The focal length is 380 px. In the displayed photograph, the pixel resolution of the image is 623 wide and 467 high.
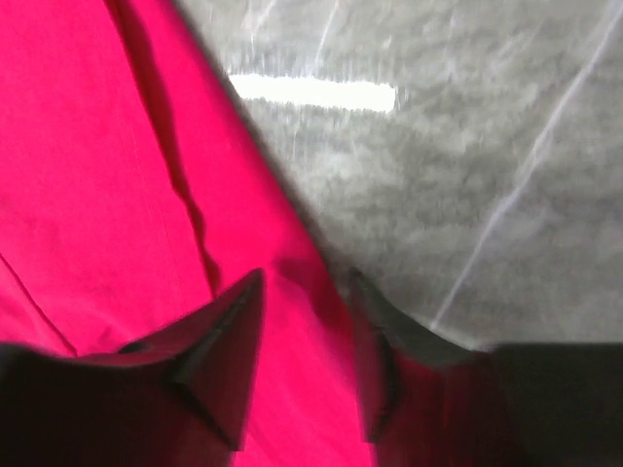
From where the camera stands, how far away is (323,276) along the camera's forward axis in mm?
153

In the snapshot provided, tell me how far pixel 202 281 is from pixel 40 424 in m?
0.14

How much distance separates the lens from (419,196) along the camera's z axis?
0.13 m

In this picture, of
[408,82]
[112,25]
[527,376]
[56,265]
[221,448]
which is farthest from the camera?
[56,265]

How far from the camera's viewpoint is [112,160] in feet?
0.56

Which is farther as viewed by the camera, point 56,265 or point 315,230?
point 56,265

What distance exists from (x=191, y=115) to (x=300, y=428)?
0.492ft

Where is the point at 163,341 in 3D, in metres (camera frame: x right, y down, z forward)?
(-0.033, 0.023, 0.081)

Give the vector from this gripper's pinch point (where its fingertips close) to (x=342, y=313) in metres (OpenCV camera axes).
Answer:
(0.015, 0.015, 0.007)

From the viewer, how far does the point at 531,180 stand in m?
0.12

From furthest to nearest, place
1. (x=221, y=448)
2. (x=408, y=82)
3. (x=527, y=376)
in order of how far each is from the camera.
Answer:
(x=408, y=82), (x=221, y=448), (x=527, y=376)

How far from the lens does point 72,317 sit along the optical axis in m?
0.22

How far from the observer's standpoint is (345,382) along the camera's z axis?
0.543 ft

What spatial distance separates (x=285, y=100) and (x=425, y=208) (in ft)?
0.21

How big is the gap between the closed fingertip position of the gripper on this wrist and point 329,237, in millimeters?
19

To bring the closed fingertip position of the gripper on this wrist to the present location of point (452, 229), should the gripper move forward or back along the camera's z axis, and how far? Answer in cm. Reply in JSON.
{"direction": "back", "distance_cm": 1.9}

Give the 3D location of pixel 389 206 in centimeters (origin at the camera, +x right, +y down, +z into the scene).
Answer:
(2.5, -0.9, 13.6)

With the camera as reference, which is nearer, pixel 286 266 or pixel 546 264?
pixel 546 264

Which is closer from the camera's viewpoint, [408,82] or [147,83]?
[408,82]

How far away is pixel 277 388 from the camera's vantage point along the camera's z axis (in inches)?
7.03

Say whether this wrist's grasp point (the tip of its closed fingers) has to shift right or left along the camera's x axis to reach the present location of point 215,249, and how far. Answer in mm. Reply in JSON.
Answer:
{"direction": "left", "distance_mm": 40}

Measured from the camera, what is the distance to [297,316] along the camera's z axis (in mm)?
162

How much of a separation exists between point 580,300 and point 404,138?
0.08 metres

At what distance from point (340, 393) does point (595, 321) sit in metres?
0.10

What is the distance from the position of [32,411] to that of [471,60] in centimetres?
12.4

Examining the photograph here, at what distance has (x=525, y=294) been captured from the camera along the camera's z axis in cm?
12.8

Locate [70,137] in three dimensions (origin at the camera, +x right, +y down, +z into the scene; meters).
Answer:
(-0.118, -0.045, 0.180)
